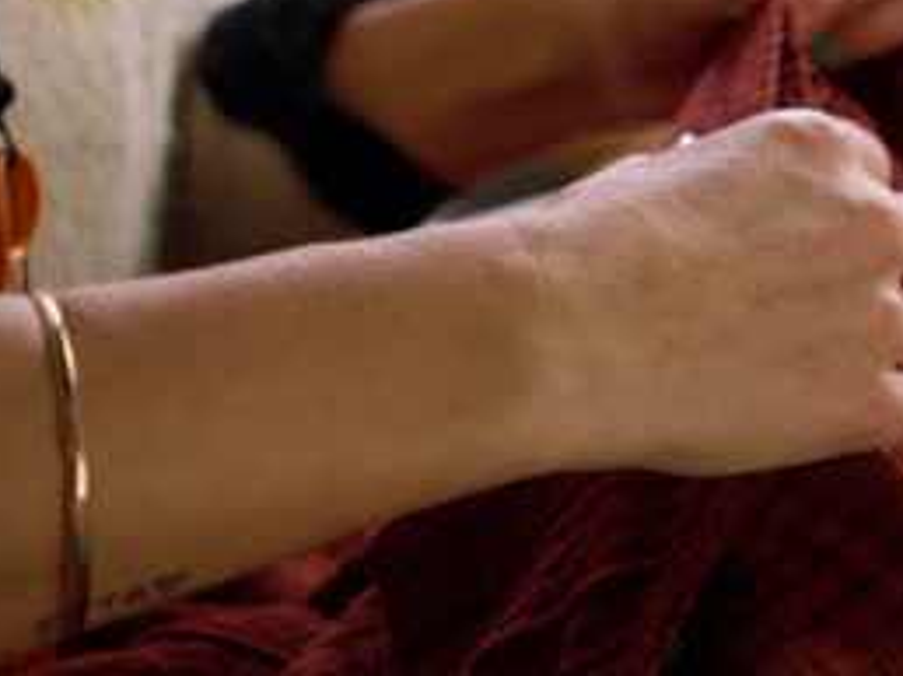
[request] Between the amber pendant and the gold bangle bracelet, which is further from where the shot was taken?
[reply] amber pendant
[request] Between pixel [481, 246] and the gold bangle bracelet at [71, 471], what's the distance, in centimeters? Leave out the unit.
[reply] 8.5
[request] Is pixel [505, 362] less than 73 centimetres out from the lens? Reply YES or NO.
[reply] YES
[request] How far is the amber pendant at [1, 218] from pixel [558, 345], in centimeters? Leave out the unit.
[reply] 15.9
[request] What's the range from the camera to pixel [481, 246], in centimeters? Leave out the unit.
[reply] 30.3
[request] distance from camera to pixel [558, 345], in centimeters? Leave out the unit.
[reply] 30.1
